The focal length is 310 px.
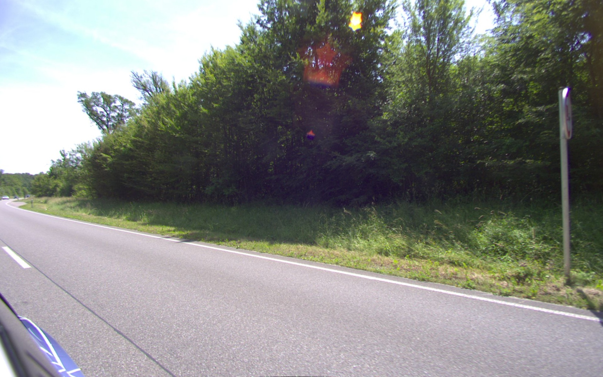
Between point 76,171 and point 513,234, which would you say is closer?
point 513,234

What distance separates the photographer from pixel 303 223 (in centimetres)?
1182

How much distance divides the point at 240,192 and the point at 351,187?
817 centimetres

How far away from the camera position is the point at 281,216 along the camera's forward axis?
13.7 metres

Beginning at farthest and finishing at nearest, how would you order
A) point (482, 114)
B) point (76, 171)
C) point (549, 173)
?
point (76, 171) > point (482, 114) > point (549, 173)

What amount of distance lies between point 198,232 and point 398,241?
748 cm

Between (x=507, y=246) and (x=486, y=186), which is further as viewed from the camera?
(x=486, y=186)

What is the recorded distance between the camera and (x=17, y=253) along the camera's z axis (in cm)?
810

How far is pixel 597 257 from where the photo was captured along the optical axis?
20.3 ft

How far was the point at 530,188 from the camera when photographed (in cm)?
1030

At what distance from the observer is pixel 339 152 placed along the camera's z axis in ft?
47.2

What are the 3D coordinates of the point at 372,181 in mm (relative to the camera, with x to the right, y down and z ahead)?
(3444, -268, 14215)

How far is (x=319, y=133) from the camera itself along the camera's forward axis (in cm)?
1478

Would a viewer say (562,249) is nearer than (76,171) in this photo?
Yes

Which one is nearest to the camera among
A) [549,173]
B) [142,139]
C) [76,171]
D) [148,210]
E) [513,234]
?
[513,234]

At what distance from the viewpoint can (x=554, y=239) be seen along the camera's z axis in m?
7.15

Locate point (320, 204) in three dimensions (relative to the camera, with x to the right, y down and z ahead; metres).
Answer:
(1.18, 0.86, 15.67)

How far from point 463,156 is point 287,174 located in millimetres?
9009

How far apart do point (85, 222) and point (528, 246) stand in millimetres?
20709

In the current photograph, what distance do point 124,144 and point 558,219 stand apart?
106ft

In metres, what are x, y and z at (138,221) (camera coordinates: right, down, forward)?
(-9.29, 1.97, 18.35)

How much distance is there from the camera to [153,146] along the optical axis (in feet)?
94.1

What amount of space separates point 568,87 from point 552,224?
14.5 feet
